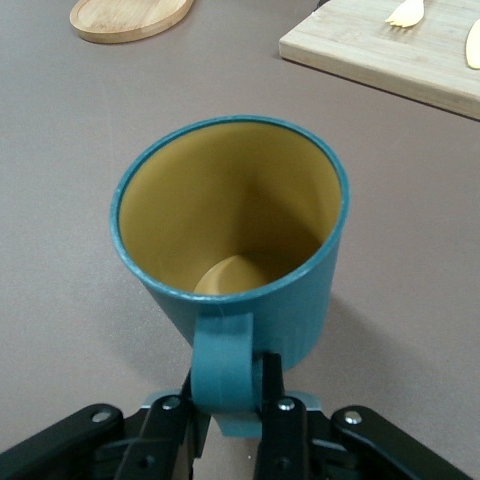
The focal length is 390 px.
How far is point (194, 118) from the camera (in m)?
0.32
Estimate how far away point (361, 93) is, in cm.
31.7
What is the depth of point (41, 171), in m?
0.30
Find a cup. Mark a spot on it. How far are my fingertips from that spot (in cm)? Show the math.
Where the fingertips would meet: at (236, 390), depth ~ 16.4 cm
Cup: at (230, 209), depth ~ 19.1 cm
Forward = object depth - fingertip depth = 19.1 - 16.4 = 2.7 cm
Right of the fingertips ~ -0.5 cm
Down from the fingertips ~ -7.9 cm
Straight-line distance = sqrt(forward**2 + right**2 + down**2) = sqrt(2.7**2 + (-0.5)**2 + (-7.9)**2) = 8.4 cm
